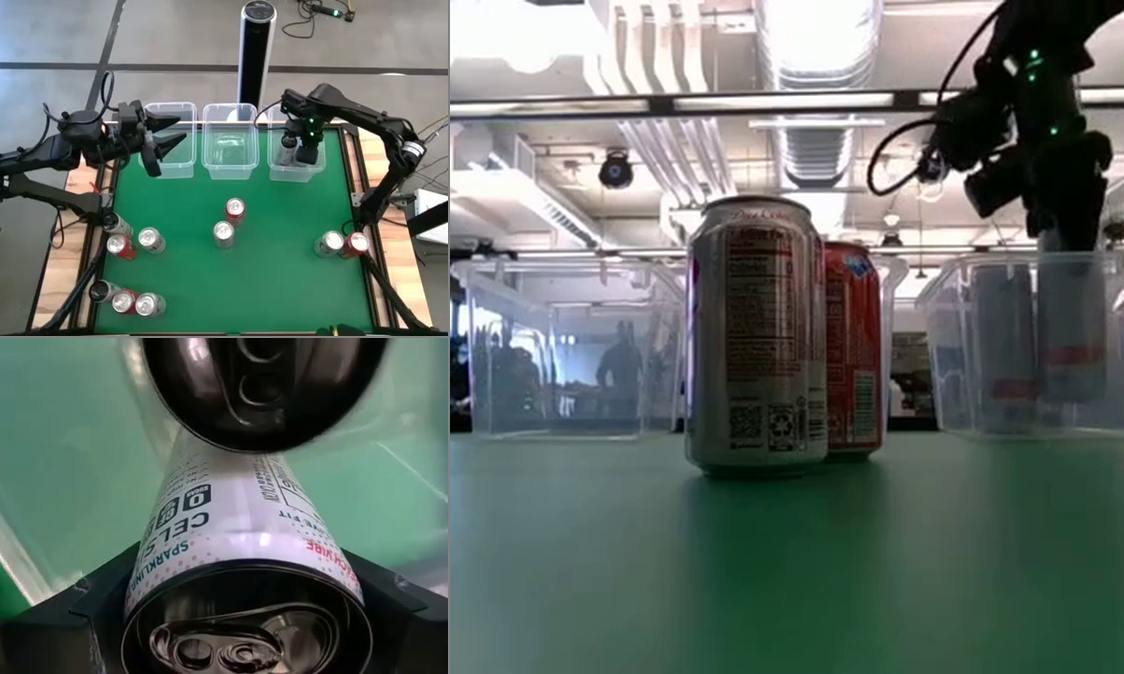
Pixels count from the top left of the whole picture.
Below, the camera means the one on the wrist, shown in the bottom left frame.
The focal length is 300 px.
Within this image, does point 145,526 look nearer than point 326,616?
No

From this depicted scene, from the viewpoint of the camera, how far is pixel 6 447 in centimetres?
23.7

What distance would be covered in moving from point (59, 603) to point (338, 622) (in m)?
0.06

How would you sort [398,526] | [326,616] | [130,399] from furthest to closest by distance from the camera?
[398,526] > [130,399] > [326,616]

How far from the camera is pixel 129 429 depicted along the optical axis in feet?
0.77

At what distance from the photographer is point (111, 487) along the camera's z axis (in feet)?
0.85

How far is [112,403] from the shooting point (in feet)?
0.74

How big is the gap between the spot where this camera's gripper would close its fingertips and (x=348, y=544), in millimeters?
207

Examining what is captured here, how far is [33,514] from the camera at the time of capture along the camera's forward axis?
26.8 cm

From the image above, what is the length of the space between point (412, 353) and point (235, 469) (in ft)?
0.67

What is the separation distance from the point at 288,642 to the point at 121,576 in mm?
43

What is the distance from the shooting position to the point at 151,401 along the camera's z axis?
0.23 meters

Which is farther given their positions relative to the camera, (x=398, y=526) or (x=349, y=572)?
(x=398, y=526)

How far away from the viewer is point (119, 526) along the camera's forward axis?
27.7cm

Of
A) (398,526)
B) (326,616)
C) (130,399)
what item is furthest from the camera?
(398,526)

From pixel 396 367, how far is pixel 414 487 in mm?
99

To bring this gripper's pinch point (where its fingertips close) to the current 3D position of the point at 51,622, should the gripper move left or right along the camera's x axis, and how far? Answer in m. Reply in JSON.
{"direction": "left", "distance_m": 0.036}

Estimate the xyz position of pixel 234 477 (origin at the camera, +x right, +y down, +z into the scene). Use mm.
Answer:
(3, -8, 84)

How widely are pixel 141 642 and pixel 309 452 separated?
0.694ft

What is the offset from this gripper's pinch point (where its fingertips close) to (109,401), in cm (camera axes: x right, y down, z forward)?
(-9.1, -9.7, 11.5)

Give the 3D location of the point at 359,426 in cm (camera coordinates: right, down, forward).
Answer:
(10.3, -6.1, 23.6)

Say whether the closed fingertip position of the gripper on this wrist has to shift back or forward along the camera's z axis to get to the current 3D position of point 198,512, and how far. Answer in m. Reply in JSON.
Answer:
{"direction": "back", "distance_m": 0.036}

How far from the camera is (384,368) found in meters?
0.22

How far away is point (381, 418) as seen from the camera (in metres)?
0.23

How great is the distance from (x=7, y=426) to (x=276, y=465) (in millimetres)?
233

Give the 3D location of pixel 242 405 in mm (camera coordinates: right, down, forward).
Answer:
(4, -23, 71)

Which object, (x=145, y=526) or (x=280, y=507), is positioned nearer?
(x=280, y=507)
